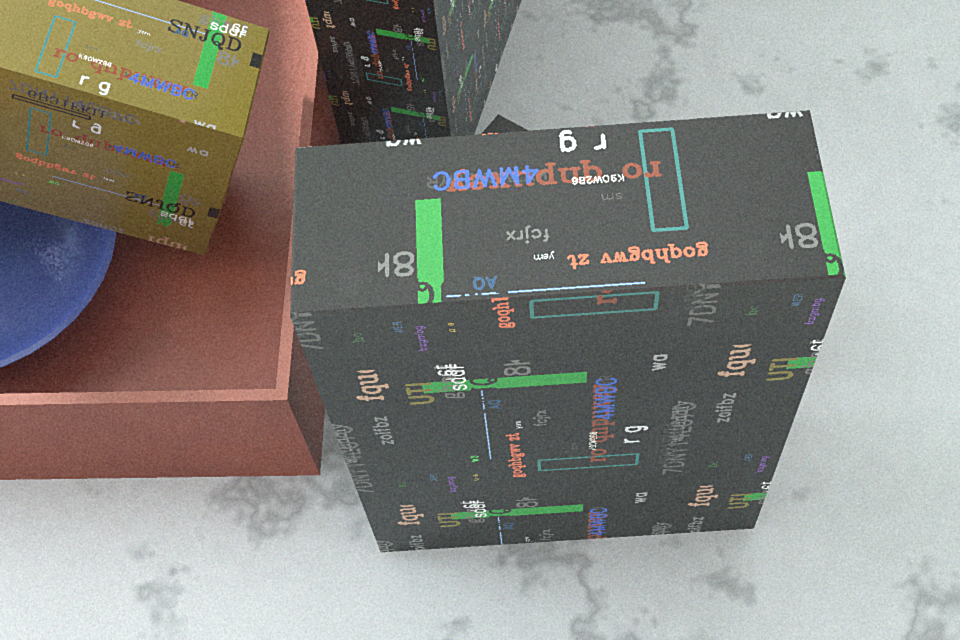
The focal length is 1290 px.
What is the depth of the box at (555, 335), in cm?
37.7
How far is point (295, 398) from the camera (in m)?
0.50
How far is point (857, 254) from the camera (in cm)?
59.1
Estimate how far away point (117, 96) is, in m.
0.51
